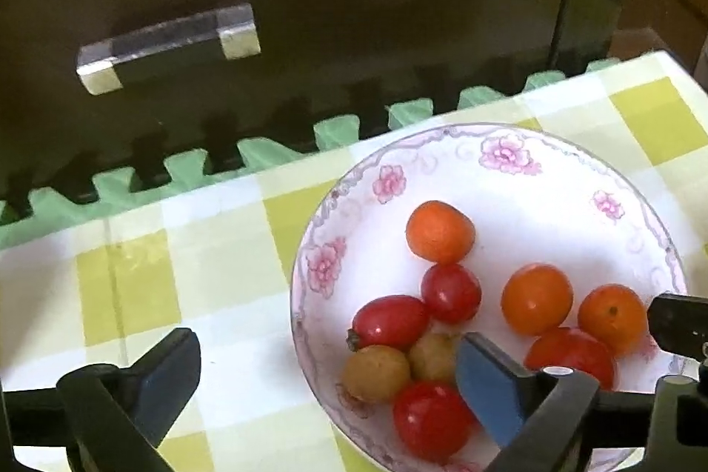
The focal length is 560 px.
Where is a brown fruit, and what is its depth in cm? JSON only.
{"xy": [376, 374], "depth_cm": 21.5}
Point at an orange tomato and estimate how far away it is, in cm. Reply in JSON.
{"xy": [537, 297], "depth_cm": 22.8}
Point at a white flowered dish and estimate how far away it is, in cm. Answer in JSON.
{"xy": [540, 200], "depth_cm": 27.8}
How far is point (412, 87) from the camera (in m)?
0.329
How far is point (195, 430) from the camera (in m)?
0.241
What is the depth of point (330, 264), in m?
0.260
